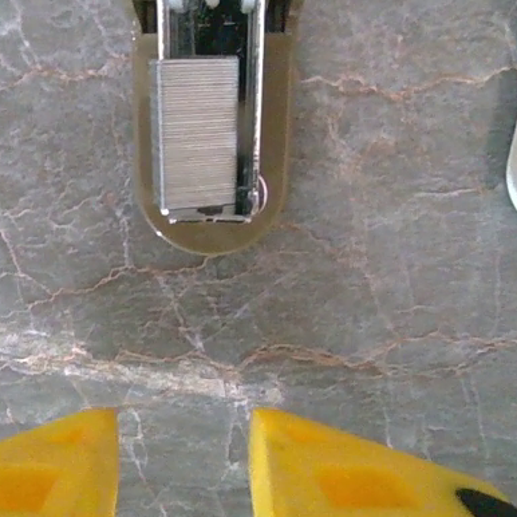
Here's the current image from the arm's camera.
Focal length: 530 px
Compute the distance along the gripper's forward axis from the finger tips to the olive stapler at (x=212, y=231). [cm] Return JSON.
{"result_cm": 1.7}
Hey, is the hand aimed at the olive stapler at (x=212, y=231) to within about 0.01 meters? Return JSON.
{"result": false}
